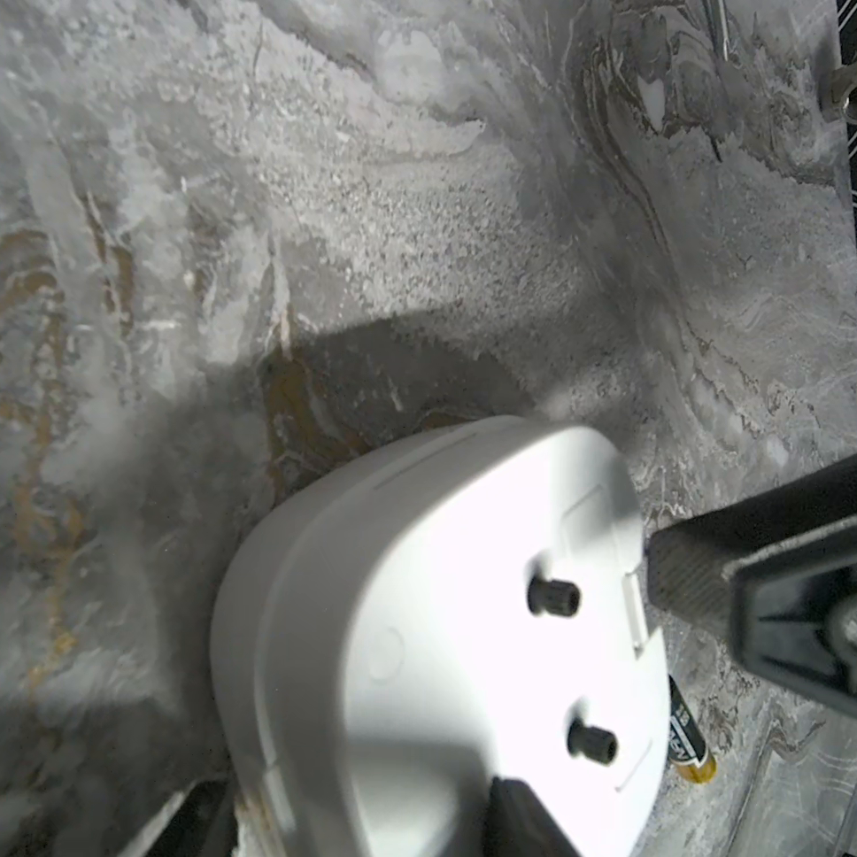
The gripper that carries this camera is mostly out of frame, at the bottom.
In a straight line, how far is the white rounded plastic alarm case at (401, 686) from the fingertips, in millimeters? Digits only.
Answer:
29
